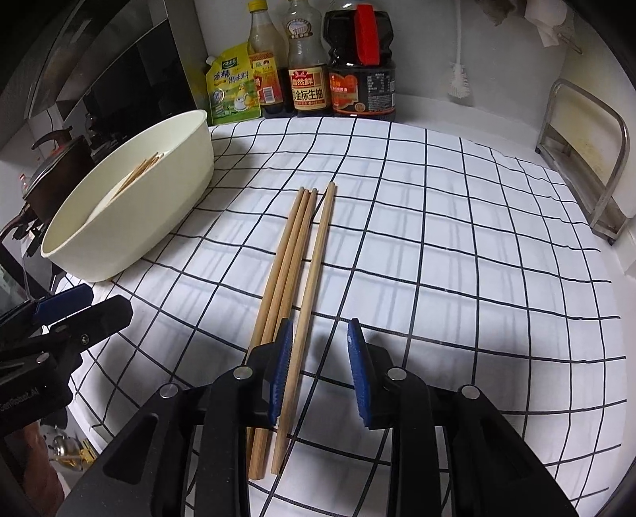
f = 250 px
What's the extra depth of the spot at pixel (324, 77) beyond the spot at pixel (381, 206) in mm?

84 millimeters

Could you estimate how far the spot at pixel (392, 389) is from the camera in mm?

72 millimeters

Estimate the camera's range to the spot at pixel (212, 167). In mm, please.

260 millimeters

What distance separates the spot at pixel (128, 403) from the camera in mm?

122 millimeters

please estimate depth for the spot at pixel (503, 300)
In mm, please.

143 millimeters

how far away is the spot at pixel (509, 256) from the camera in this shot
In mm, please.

162 millimeters

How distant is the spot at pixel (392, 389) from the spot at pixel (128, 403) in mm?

186 millimeters

